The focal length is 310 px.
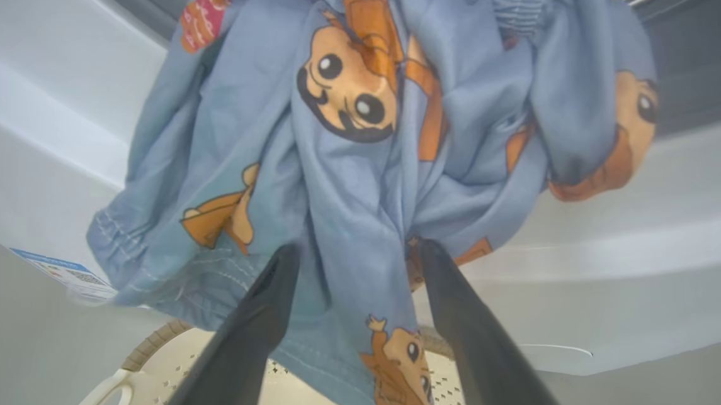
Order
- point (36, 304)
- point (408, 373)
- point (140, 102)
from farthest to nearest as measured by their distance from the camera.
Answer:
point (36, 304) > point (140, 102) > point (408, 373)

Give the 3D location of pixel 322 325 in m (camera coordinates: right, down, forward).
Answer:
(-0.013, 0.042, 0.106)

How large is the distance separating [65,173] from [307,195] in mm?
147

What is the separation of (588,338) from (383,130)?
275mm

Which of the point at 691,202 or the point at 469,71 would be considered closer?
the point at 469,71

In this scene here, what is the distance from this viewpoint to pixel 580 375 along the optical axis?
360mm

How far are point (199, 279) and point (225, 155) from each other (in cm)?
5.0

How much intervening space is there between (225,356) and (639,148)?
105 millimetres

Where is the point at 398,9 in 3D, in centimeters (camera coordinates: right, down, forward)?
(1.0, -5.1, 7.8)

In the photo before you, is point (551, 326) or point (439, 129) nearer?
point (439, 129)

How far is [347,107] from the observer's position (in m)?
0.08

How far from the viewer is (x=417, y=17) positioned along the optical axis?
7.6 centimetres

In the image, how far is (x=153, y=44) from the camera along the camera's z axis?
0.11 meters

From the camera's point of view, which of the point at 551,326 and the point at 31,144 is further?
the point at 551,326

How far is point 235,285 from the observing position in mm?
113

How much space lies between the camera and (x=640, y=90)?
0.07m

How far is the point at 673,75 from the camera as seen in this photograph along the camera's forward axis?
9.2 cm

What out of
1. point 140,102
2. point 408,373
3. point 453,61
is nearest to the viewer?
point 453,61

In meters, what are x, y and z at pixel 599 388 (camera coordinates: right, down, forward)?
(0.286, 0.224, 0.354)

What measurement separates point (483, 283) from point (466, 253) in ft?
0.32

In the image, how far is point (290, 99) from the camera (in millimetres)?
84

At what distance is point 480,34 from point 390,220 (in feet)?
0.18

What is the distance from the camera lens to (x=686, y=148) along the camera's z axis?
0.11 m
